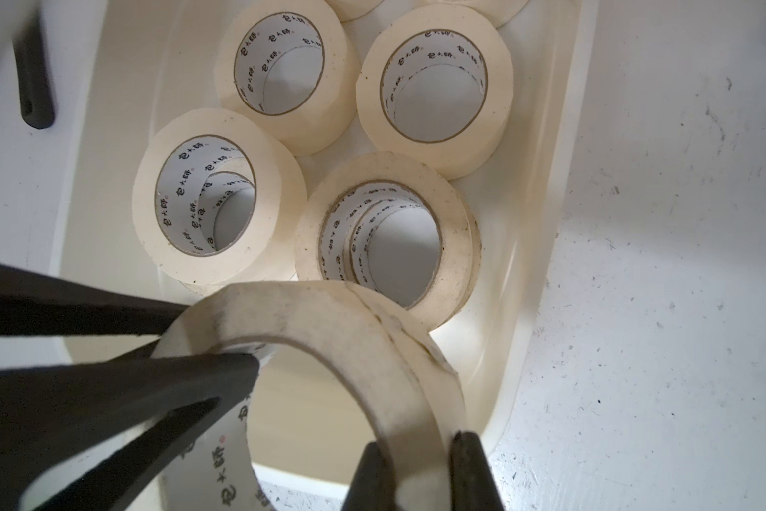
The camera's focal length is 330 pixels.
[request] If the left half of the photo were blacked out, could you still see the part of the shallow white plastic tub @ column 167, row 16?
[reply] no
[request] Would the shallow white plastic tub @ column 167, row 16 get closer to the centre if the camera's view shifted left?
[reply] yes
